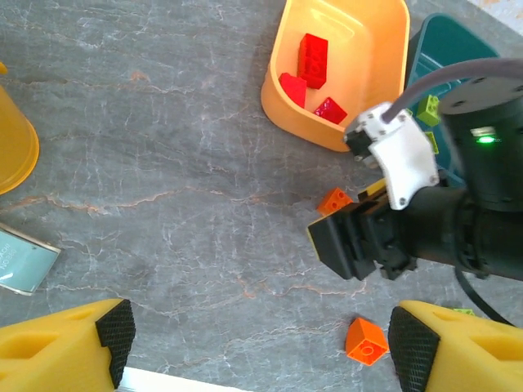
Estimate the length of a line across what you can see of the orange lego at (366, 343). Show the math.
True size ≈ 4.2 cm
Opposite edges: (358, 361), (375, 325)
Size in the image = √((375 - 358)² + (361 - 325)²) = 40 px
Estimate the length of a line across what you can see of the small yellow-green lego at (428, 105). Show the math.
True size ≈ 4.1 cm
Opposite edges: (428, 95), (428, 125)
Size in the image = 125 - 95 = 30 px
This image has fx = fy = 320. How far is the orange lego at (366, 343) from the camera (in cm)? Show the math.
Distance from the camera = focal length · true size / size in the image = 320 · 4.2 / 40 = 33.6 cm
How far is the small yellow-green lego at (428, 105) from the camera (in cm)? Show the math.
Distance from the camera = focal length · true size / size in the image = 320 · 4.1 / 30 = 43.7 cm
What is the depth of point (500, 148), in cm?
15.1
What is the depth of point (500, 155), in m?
0.153
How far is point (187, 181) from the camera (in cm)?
33.3
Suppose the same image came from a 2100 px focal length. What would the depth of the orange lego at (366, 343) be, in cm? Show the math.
Distance from the camera = focal length · true size / size in the image = 2100 · 4.2 / 40 = 220.5 cm
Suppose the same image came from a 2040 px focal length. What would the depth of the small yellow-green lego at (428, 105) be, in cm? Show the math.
Distance from the camera = focal length · true size / size in the image = 2040 · 4.1 / 30 = 278.8 cm
